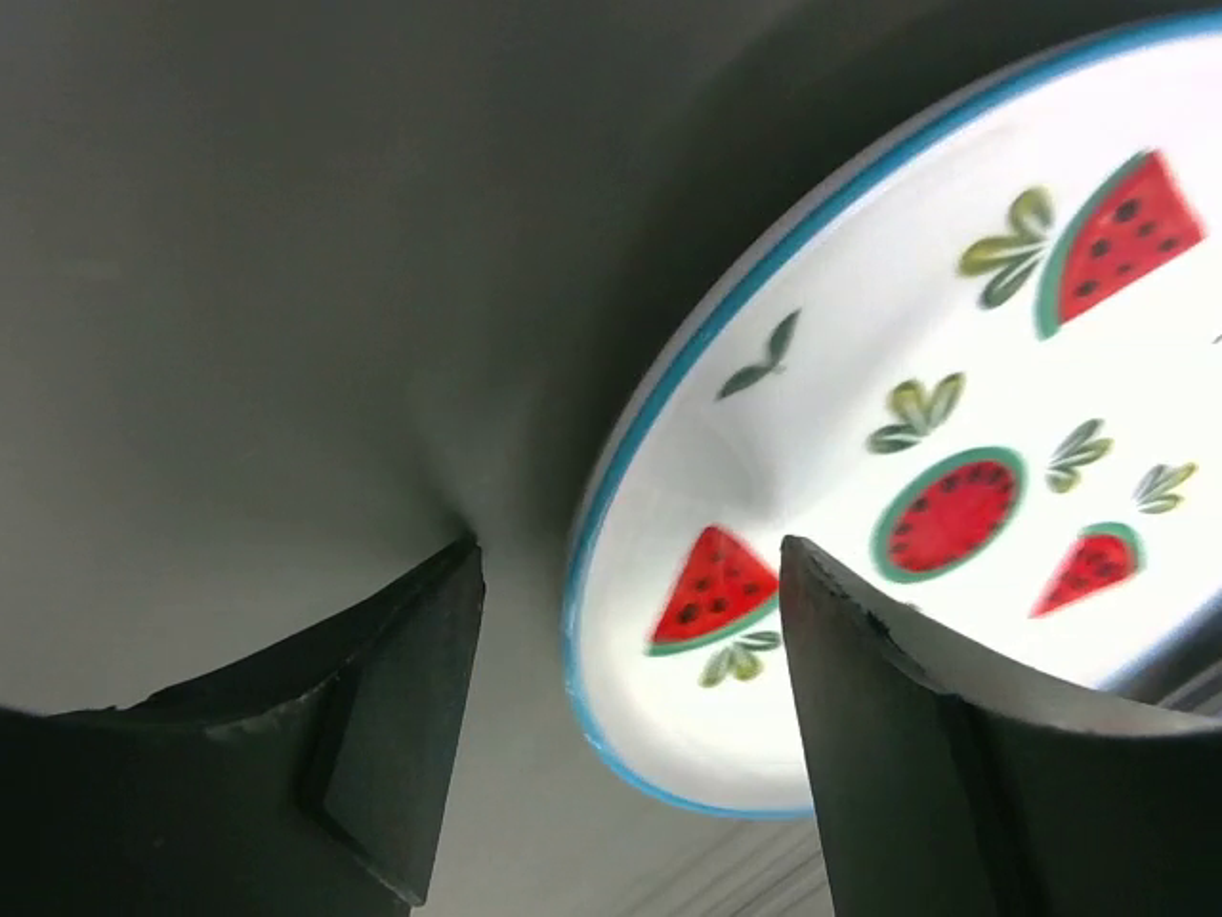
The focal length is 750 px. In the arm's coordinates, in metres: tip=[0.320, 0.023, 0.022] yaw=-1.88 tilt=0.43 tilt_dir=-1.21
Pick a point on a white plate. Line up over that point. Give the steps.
White plate: at (951, 377)
Going straight down, the gripper lands at: (625, 555)
Offset right in the image ≈ 0.068 m
Offset up in the image ≈ 0.029 m
Image right, in the arm's axes = (cos(yaw), sin(yaw)) = (cos(-1.88), sin(-1.88)) = (-0.304, -0.953)
Image up, in the arm's axes = (-sin(yaw), cos(yaw)) = (0.953, -0.304)
Move = offset right × image right + offset up × image up = 0.068 × (-0.304, -0.953) + 0.029 × (0.953, -0.304) = (0.007, -0.074) m
Goal = tip + move = (0.320, 0.023) + (0.007, -0.074) = (0.327, -0.051) m
Distance to move = √(0.007² + (-0.074)²) = 0.074 m
Lined up already (within 0.02 m)? 0.074 ≥ 0.02, so no
